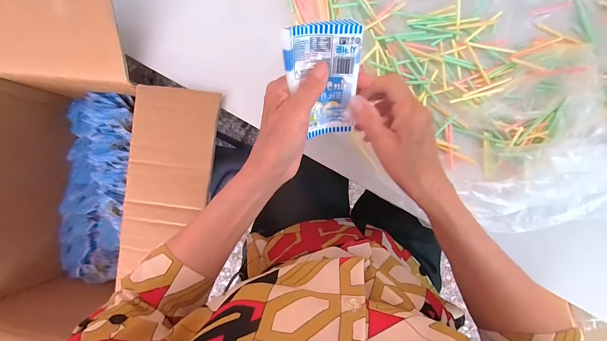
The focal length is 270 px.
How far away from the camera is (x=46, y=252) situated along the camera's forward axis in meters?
0.538

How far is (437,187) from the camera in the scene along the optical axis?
0.824ft

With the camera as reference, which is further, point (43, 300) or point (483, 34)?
point (43, 300)

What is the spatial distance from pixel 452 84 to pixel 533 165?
13.0cm

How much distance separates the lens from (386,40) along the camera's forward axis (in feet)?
1.155

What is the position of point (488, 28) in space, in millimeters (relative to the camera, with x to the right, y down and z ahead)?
(234, -180, 343)

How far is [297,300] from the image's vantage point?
0.229 meters

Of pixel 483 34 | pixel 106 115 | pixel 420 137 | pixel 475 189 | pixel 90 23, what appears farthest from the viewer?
pixel 106 115

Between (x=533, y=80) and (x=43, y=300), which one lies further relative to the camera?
(x=43, y=300)

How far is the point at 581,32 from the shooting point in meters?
0.329

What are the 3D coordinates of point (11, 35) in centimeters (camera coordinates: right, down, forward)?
(-41.8, -19.3, 38.8)

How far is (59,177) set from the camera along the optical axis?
1.814 ft

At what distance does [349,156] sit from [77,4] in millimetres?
435

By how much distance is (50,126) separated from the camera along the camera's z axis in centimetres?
51.9

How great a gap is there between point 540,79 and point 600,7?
11.0cm

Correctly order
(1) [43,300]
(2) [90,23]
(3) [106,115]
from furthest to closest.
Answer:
1. (1) [43,300]
2. (3) [106,115]
3. (2) [90,23]

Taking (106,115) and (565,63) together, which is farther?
(106,115)

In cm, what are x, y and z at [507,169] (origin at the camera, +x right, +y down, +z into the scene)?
(24.8, -0.1, 33.0)

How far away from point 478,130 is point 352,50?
210mm

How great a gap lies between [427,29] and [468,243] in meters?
0.272

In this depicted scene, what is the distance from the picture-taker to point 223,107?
15.07 inches

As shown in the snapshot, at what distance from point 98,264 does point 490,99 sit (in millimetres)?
757

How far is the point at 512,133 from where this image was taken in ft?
1.081
